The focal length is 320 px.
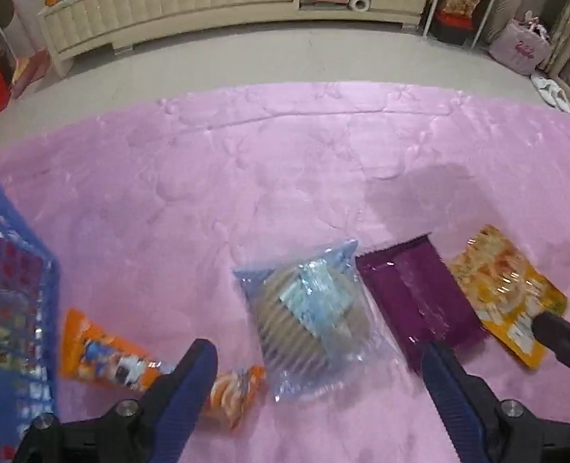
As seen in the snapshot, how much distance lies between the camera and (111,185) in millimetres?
210

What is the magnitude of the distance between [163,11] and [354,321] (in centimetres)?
141.1

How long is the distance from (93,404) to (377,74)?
118.9 centimetres

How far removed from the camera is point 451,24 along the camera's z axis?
1.117m

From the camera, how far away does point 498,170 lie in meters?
0.221

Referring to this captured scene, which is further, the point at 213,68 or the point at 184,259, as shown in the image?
the point at 213,68

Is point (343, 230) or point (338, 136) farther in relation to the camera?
point (338, 136)

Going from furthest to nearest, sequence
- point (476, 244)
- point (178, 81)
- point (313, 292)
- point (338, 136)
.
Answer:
point (178, 81)
point (338, 136)
point (476, 244)
point (313, 292)

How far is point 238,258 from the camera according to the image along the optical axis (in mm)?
180

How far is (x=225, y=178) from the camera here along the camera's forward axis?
0.211 metres

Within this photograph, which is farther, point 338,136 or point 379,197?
point 338,136

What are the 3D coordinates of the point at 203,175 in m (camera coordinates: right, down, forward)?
(-0.056, -0.039, 0.212)

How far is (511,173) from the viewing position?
8.66 inches

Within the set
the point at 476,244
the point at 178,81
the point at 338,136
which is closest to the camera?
the point at 476,244

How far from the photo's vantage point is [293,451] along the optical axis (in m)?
0.128

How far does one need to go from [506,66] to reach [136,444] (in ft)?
6.027

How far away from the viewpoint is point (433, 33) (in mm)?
1204

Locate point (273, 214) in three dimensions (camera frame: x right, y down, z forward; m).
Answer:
(-0.007, -0.011, 0.196)

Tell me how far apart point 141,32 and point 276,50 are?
60.6cm

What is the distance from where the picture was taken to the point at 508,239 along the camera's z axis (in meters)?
0.179

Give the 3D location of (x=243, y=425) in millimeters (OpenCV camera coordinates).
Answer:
(-23, 94, 135)

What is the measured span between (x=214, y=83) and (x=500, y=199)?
99.5 cm

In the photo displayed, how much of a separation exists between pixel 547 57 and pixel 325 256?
1829 mm
